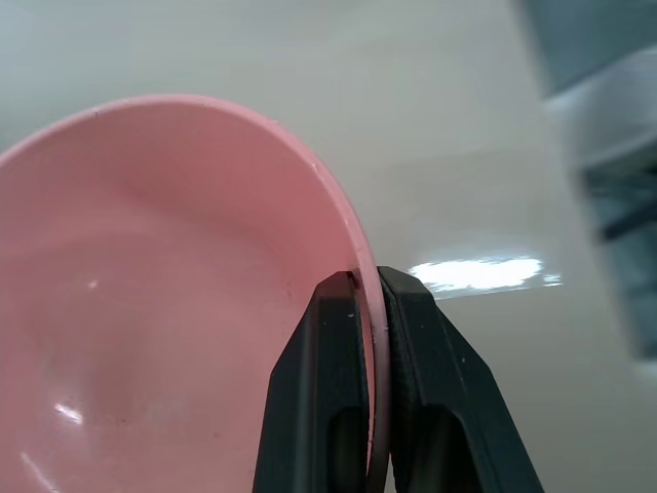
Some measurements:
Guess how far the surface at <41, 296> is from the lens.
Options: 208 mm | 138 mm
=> 138 mm
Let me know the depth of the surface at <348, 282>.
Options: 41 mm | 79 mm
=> 79 mm
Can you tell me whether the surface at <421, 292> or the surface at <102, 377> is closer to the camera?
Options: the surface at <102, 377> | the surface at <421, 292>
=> the surface at <421, 292>
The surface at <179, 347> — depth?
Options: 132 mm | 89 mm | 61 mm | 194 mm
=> 132 mm
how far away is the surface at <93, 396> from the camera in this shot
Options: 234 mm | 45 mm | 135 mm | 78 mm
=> 135 mm
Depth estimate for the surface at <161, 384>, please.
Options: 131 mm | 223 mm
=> 131 mm
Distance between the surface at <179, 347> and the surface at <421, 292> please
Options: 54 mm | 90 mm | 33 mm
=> 90 mm
